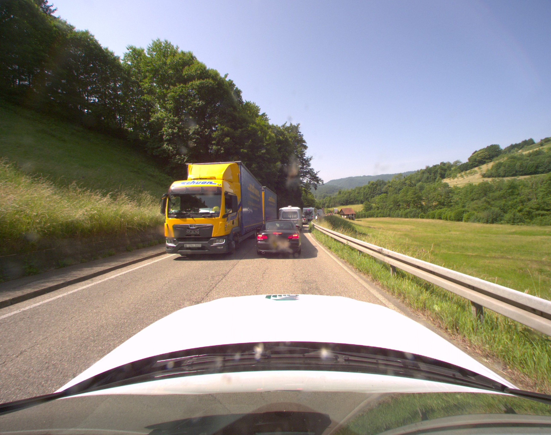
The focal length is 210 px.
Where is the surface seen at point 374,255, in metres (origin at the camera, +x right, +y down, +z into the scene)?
(2.35, 0.95, 5.09)

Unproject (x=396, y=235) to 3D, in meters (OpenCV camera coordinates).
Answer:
(30.85, 5.06, 54.19)

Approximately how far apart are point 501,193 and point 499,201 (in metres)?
3.13

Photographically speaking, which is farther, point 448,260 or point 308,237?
point 448,260

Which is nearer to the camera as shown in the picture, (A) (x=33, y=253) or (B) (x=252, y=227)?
(A) (x=33, y=253)

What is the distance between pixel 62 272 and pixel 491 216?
4166 inches

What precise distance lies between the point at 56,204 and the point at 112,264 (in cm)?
249

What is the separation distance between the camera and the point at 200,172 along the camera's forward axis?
361 inches

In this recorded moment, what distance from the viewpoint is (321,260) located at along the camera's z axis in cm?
699

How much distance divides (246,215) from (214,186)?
2.59 meters

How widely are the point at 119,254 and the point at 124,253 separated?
0.50 ft

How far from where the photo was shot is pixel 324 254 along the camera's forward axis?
25.8 ft

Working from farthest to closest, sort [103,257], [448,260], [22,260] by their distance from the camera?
[448,260]
[103,257]
[22,260]

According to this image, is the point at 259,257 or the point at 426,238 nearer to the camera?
the point at 259,257

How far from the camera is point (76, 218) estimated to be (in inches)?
269

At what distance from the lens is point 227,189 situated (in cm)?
802

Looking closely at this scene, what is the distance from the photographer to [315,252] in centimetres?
853

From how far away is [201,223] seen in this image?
769cm

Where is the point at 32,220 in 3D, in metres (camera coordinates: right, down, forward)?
(-6.92, 0.12, 5.78)

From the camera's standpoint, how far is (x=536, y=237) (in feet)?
128

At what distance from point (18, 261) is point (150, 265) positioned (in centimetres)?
291

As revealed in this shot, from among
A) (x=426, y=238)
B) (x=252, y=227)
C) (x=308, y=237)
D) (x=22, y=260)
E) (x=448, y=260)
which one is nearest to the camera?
(x=22, y=260)

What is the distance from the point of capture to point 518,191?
74.8 metres
